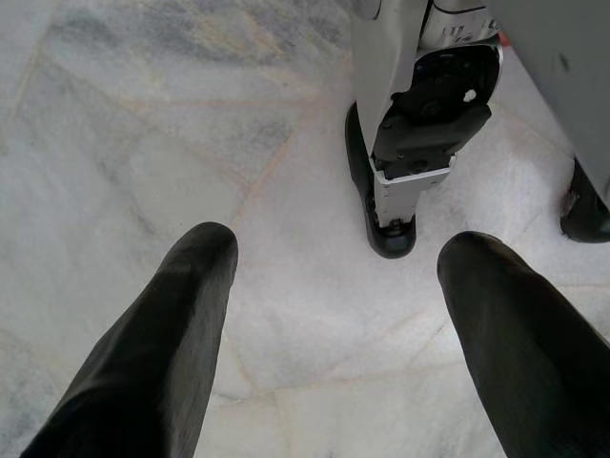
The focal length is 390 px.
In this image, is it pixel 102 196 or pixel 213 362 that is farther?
pixel 102 196

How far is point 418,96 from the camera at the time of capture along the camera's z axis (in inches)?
8.42

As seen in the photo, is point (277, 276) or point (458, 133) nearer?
point (458, 133)

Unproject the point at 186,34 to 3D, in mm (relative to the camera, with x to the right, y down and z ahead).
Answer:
(-150, -238, 472)

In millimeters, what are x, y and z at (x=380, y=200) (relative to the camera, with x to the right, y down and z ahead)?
(72, -28, 386)

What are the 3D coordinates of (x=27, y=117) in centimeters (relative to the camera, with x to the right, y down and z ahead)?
(-37.2, -14.7, 50.9)

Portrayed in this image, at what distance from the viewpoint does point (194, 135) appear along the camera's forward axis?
49.8 cm

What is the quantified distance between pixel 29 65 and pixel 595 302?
81.4 cm

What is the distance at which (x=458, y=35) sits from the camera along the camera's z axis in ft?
0.581

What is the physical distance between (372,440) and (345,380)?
107 mm

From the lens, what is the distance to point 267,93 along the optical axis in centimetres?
48.2

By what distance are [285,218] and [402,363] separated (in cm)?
26.6

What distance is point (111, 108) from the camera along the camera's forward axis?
0.498m

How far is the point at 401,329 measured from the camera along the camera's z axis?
0.546m

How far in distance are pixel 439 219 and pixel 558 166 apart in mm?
162

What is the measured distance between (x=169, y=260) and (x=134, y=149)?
0.483 m

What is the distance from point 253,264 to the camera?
0.536 metres

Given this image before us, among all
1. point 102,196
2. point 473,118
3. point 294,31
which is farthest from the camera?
point 102,196

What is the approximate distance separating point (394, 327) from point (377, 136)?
0.369 meters

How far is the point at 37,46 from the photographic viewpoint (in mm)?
487

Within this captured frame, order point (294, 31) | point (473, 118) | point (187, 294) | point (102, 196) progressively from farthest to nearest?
point (102, 196) > point (294, 31) > point (473, 118) > point (187, 294)

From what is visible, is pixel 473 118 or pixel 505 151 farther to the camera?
pixel 505 151

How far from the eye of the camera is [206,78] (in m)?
0.482
